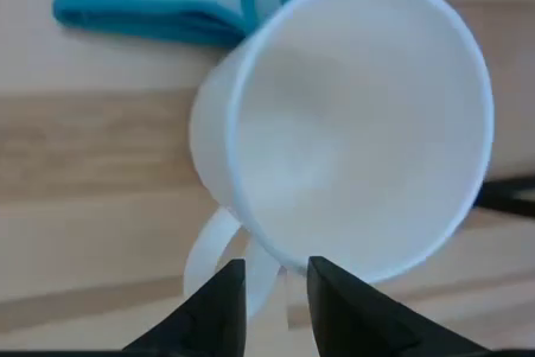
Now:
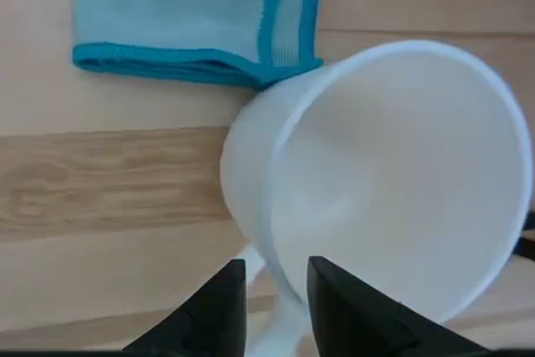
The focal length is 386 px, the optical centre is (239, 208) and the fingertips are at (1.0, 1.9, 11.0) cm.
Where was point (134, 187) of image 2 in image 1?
[111, 151]
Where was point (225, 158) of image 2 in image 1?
[194, 123]
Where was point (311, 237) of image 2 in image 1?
[283, 204]
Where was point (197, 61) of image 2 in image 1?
[179, 11]
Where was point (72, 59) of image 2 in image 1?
[55, 10]
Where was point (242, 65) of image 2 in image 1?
[225, 17]
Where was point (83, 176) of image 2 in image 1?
[62, 138]
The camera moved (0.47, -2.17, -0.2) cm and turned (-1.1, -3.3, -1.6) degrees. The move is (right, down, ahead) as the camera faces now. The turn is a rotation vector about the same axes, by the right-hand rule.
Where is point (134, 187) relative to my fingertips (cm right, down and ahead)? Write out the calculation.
Match in image 1: (111, 151)
Lens distortion: small
With the camera's turn undone = (111, 151) rotated by (1.1, 3.3, 1.6) degrees = (137, 141)
Shift in y = 141 - 187 = -46 px
Pixels from centre = 141 - 208 = -67 px
Depth = (focal length * move down - pixels from centre * move ahead) / shift = (386 * (-2.17) - (-67) * (-0.2)) / (-46) = (-837.62 - 13.4) / (-46) = -851.02 / (-46) = 18.5 cm
Right of the camera = (x - centre x) * depth / focal length = (134 - 239) * 18.5 / 386 = -5.0 cm
Down from the camera = (y - centre y) * depth / focal length = (187 - 208) * 18.5 / 386 = -1.0 cm
Offset = (right, down, depth) - fingertips = (-5.0, -1.0, 18.5) - (1.0, 1.9, 11.0) = (-6.0, -2.9, 7.5) cm
Would closing now pinch that exact spot? no
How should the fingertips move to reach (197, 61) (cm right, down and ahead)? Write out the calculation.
Match in image 1: (179, 11)
Lens distortion: small
With the camera's turn undone = (179, 11) rotated by (1.1, 3.3, 1.6) degrees = (207, 2)
Shift in y = 2 - 61 = -59 px
Pixels from centre = 2 - 208 = -206 px
Depth = (focal length * move down - pixels from centre * move ahead) / shift = (386 * (-2.17) - (-206) * (-0.2)) / (-59) = (-837.62 - 41.2) / (-59) = -878.82 / (-59) = 14.9 cm
Right of the camera = (x - centre x) * depth / focal length = (197 - 239) * 14.9 / 386 = -1.6 cm
Down from the camera = (y - centre y) * depth / focal length = (61 - 208) * 14.9 / 386 = -5.7 cm
Offset = (right, down, depth) - fingertips = (-1.6, -5.7, 14.9) - (1.0, 1.9, 11.0) = (-2.6, -7.6, 3.9) cm
Would closing now pinch that exact spot? no
